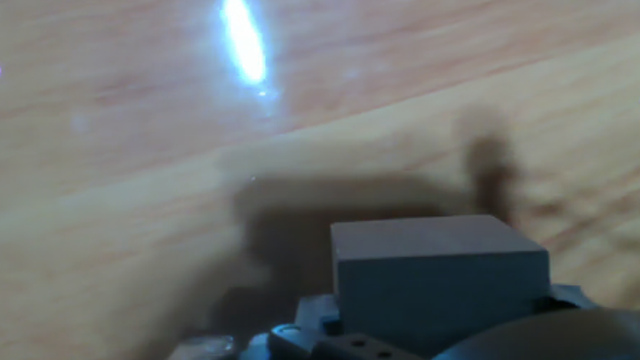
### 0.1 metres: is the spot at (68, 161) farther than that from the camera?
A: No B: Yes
B

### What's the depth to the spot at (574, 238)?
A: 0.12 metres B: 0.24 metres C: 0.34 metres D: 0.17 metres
C

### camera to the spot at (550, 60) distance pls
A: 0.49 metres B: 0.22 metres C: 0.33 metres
C

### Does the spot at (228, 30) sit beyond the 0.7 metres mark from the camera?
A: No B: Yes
A

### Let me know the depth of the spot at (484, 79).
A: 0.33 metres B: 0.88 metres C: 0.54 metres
A

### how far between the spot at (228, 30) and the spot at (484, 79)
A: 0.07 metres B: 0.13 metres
B

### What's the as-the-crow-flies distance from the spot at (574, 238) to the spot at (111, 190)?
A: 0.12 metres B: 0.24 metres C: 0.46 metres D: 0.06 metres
B

